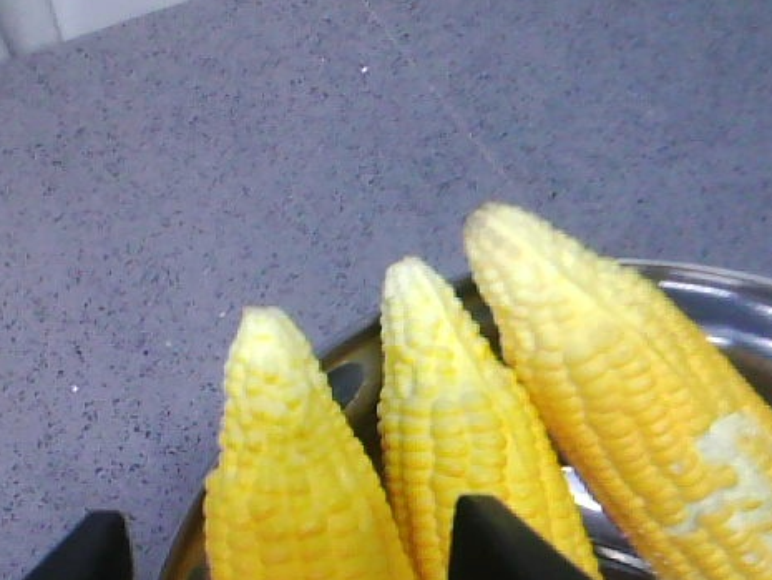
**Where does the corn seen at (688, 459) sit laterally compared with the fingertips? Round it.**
Right: 4 inches.

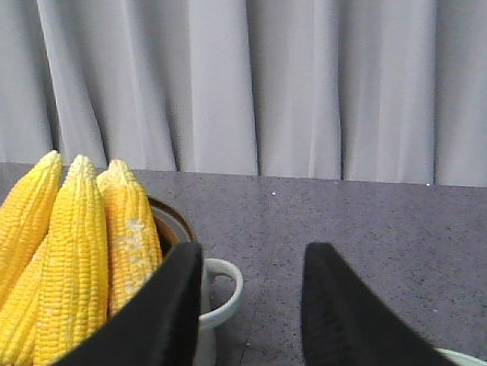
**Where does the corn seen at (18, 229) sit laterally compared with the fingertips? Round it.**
Left: 8 inches.

